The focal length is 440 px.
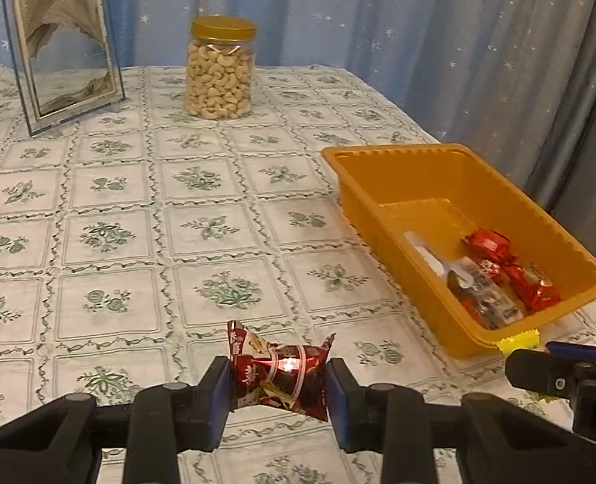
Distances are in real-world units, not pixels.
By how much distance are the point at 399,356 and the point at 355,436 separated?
0.816 ft

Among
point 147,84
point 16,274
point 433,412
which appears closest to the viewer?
point 433,412

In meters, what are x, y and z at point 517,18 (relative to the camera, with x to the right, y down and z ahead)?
(0.637, -0.649, 1.052)

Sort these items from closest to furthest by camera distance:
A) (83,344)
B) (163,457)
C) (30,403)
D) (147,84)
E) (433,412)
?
(163,457) < (433,412) < (30,403) < (83,344) < (147,84)

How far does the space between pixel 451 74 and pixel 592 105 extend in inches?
22.23

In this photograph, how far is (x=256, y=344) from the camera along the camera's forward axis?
0.488 ft

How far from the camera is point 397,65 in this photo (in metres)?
1.05

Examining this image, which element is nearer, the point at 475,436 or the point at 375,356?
the point at 475,436

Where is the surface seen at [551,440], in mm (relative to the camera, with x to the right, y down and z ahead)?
(51, 39, 72)

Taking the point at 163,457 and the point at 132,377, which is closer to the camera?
the point at 163,457

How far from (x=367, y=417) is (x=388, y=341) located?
0.26 m

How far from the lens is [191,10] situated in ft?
2.48

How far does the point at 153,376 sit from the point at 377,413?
8.89 inches

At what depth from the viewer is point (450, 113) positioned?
3.503 ft

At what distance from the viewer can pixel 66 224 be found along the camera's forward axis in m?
0.39

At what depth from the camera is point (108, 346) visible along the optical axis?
29.5 cm

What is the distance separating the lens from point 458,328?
301 millimetres

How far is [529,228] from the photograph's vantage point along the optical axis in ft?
1.43

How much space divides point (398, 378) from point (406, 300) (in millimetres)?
87

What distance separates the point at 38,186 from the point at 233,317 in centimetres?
27.5

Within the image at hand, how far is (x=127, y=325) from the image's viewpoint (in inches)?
12.33

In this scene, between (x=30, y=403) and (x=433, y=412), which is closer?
(x=433, y=412)

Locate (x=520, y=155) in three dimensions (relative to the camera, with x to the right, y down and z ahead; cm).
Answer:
(72.9, -28.7, 130.9)
